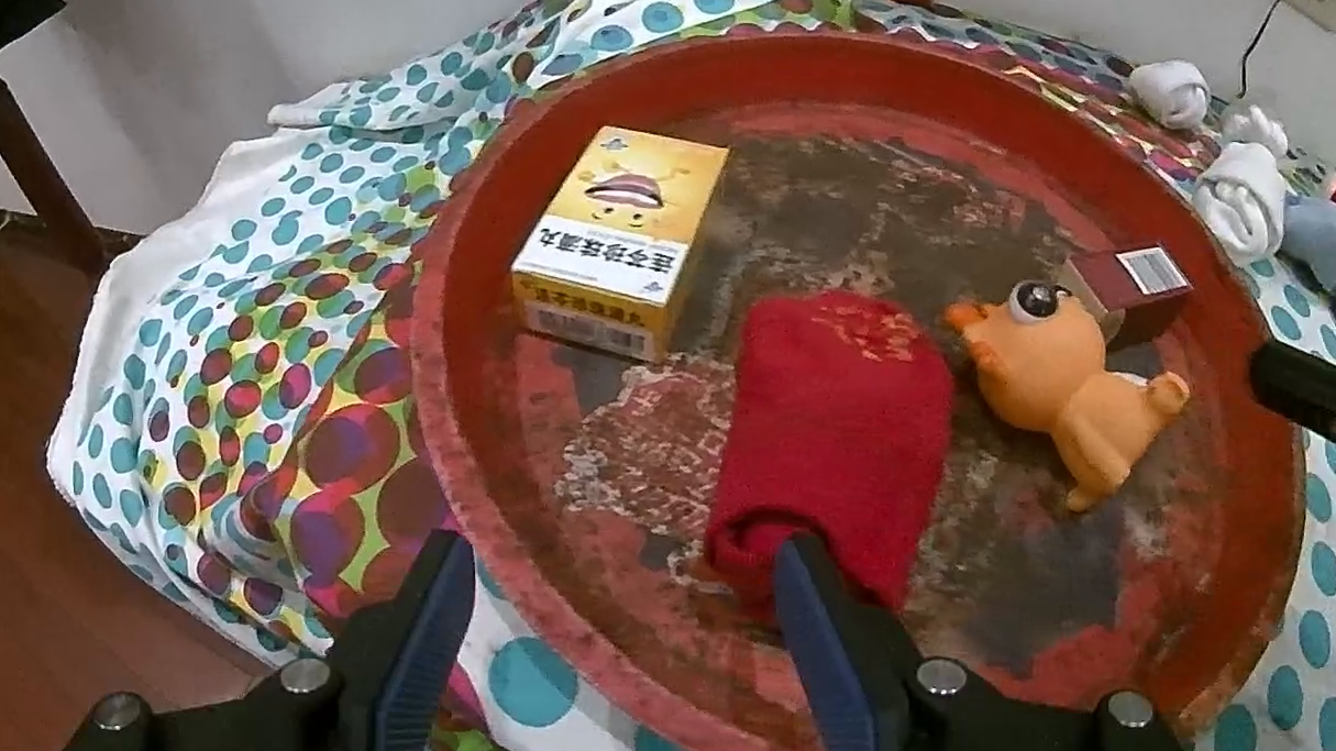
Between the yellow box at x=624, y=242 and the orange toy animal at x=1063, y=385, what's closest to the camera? Should be the orange toy animal.
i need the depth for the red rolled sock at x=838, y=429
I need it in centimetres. 14.6 cm or so.
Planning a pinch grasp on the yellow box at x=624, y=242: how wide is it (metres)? Something like 0.053 m.
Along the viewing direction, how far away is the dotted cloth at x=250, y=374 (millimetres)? Approximately 348 mm.
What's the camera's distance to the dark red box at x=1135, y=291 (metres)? 0.196 m.
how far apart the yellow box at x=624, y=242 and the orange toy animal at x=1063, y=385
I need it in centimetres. Around 14.2 cm.
